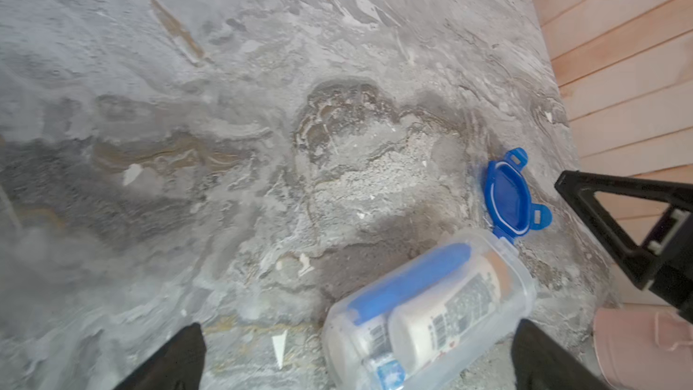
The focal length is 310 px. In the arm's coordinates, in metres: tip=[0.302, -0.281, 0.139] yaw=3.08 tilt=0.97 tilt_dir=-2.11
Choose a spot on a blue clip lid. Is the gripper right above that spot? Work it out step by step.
Blue clip lid: pixel (519, 216)
Going straight down, the gripper lands at: (243, 308)
Gap right in the image: about 0.305 m
Gap up in the image: about 0.081 m
Image right, in the arm's axes = (cos(yaw), sin(yaw)) = (cos(3.08), sin(3.08)) = (-0.998, 0.062)
Image up, in the arm's axes = (-sin(yaw), cos(yaw)) = (-0.062, -0.998)
Move = gap right * image right + gap up * image up = 0.305 * (-0.998, 0.062) + 0.081 * (-0.062, -0.998) = (-0.309, -0.062) m
Goal = tip + move = (0.302, -0.281) + (-0.309, -0.062) = (-0.007, -0.343) m
Length of the move = sqrt((-0.309)^2 + (-0.062)^2) = 0.315 m
Lined up (within 0.02 m)? 0.315 >= 0.02, so no
